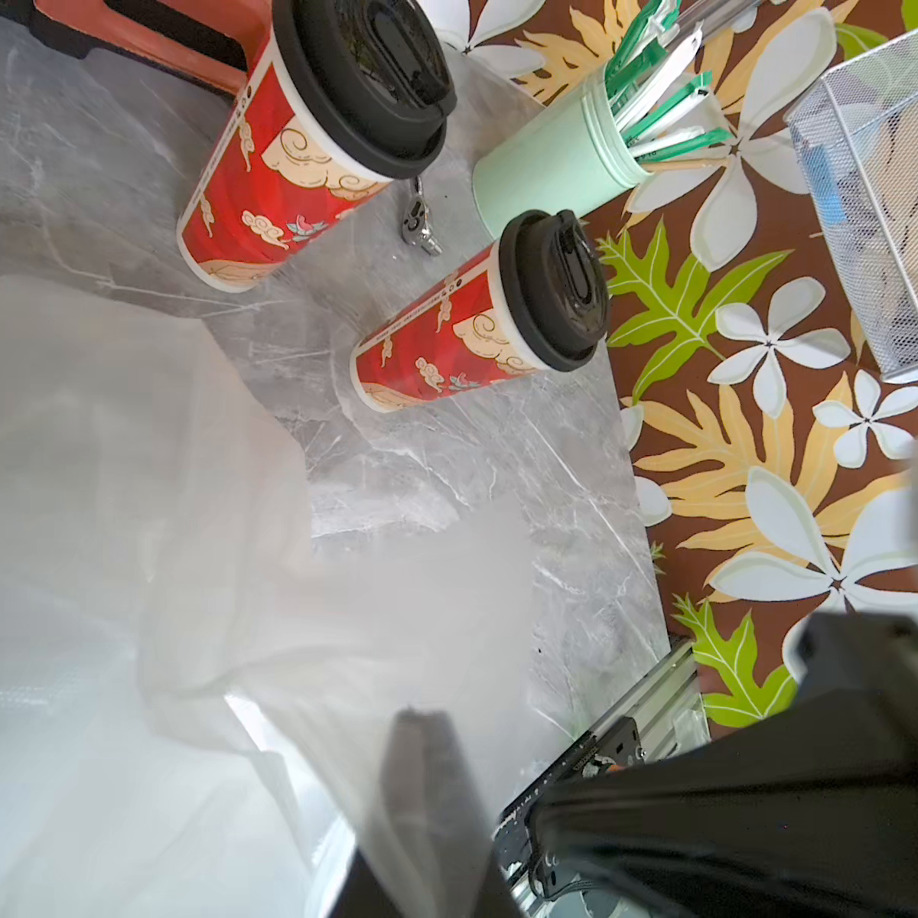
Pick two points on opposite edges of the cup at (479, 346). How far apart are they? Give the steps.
True span ≈ 16.0 cm
Endpoints: (404, 407), (596, 253)
Apparent span = sqrt((596 - 404)^2 + (407 - 253)^2) = 246 px
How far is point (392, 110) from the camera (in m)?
0.210
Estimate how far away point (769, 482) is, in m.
0.640
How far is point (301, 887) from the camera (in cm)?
30.1
